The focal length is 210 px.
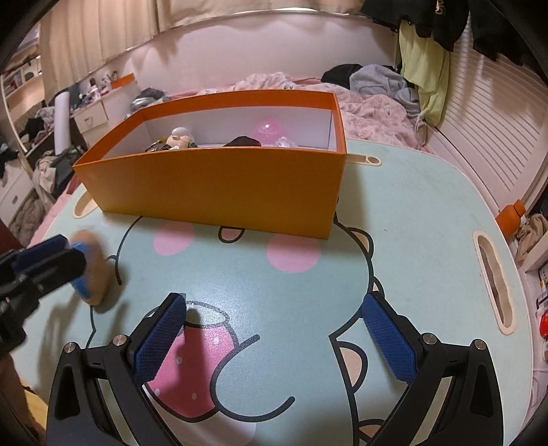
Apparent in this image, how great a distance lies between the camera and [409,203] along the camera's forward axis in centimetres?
16.3

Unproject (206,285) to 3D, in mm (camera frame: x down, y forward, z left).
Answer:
(33, 126, 42)

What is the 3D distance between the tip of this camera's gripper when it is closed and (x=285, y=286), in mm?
10

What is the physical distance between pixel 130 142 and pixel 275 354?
273mm

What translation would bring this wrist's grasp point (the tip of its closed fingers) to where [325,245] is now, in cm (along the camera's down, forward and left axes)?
(-2.8, 1.1, -3.4)

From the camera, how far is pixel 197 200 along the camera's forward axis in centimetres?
13.4

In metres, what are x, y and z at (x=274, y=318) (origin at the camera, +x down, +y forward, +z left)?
(0.047, 0.111, 0.000)

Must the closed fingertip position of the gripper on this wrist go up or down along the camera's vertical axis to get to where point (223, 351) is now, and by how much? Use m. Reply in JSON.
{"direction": "down", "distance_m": 0.027}

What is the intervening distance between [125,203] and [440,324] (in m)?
0.261

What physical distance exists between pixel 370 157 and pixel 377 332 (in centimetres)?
19.1

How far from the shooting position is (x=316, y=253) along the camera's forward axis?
0.137 metres

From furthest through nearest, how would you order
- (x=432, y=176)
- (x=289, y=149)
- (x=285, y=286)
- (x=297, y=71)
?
(x=297, y=71)
(x=432, y=176)
(x=285, y=286)
(x=289, y=149)

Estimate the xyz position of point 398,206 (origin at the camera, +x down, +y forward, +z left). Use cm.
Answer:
(-2.4, 16.1, -10.9)

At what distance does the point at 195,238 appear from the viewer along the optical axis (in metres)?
0.149

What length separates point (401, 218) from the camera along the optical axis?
15.2 centimetres

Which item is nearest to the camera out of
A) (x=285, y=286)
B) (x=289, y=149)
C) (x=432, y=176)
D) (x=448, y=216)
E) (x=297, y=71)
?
(x=289, y=149)

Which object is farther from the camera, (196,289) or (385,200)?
(385,200)

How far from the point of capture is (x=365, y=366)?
0.088 meters

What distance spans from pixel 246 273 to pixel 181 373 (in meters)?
0.074

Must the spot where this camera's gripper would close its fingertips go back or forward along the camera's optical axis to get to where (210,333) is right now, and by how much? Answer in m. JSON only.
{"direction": "back", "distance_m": 0.023}

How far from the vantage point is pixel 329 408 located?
0.076 meters

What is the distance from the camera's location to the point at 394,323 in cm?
7.3

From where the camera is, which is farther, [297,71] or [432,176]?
[297,71]

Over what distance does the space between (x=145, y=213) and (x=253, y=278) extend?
115mm

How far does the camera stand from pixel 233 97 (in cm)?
18.4

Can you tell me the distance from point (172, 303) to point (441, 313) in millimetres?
163

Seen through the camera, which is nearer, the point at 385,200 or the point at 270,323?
the point at 270,323
